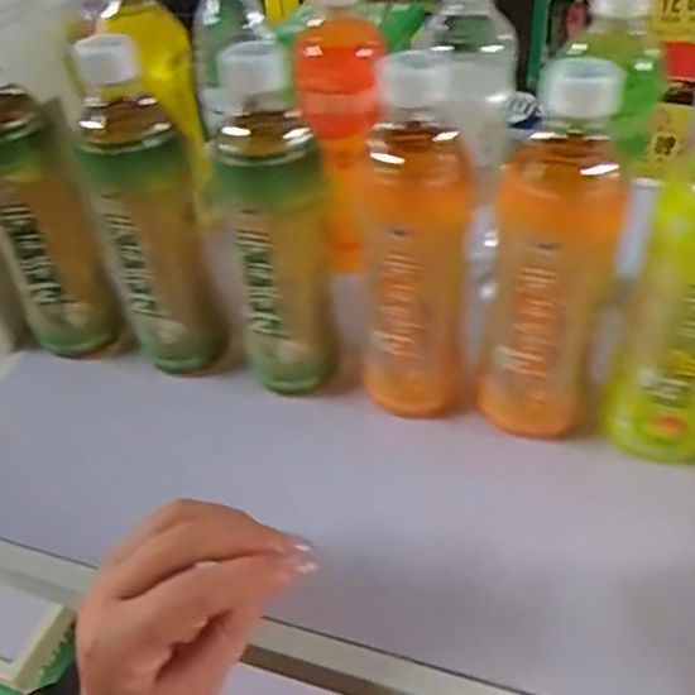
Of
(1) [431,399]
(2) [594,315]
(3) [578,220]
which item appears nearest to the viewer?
(3) [578,220]

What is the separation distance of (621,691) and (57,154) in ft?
1.356

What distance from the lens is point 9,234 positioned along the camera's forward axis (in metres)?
0.443

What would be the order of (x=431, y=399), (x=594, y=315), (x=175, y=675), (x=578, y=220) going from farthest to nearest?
(x=431, y=399), (x=594, y=315), (x=578, y=220), (x=175, y=675)

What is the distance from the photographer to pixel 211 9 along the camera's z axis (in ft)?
1.668

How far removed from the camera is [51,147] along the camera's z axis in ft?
1.313

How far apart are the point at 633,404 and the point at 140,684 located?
0.291m

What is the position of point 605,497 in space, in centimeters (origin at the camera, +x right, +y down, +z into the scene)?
(14.7, 8.5, 40.5)

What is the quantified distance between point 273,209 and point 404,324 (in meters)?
0.099

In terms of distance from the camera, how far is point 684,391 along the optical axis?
1.273ft

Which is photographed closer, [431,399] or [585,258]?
[585,258]

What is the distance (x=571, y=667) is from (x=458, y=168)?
26.1 cm

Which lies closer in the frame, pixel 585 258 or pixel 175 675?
pixel 175 675

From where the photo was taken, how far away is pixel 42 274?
468 millimetres

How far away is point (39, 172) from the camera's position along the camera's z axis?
41.2 cm

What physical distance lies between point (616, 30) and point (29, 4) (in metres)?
0.463

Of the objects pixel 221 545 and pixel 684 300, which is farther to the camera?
pixel 684 300

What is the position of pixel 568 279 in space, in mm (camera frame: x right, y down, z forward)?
(112, -34, 361)

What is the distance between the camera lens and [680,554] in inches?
14.50

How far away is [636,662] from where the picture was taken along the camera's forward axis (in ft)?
1.160

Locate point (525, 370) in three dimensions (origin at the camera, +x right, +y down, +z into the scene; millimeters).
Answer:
(102, 13, 408)

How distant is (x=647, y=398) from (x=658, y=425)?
0.018 metres

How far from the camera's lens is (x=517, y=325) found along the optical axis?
386 millimetres
